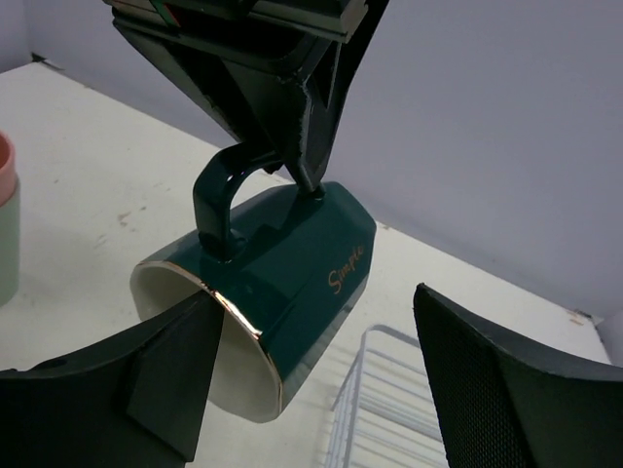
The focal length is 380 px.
### Tell me, which is closer to the gripper's fingertips: the pale green tumbler at (8, 253) or the pink tumbler at (4, 166)?
1) the pale green tumbler
2) the pink tumbler
2

### In the picture, would the pink tumbler at (4, 166) be moved right or left to get to the teal mug?
1) left
2) right
2

### is the pale green tumbler at (8, 253) closer to the camera than the teal mug or farther? select one please
1) farther
2) closer
1

### In this photo, would you say the pink tumbler at (4, 166) is down or up from the teal mug?
1) up
2) down
1

